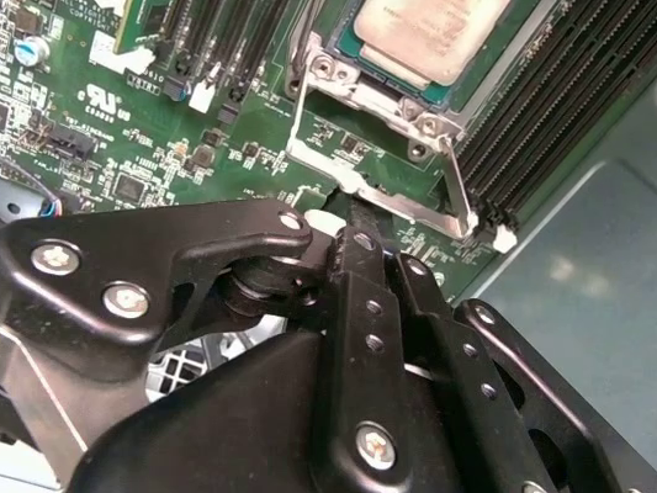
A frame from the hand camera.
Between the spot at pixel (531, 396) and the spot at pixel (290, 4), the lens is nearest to the spot at pixel (531, 396).
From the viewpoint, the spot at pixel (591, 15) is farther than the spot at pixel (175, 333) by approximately eight centimetres.
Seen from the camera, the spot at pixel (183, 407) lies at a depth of six centimetres.
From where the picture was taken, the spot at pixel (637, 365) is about fifteen centimetres away.
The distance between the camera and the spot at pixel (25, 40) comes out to seventeen centimetres.
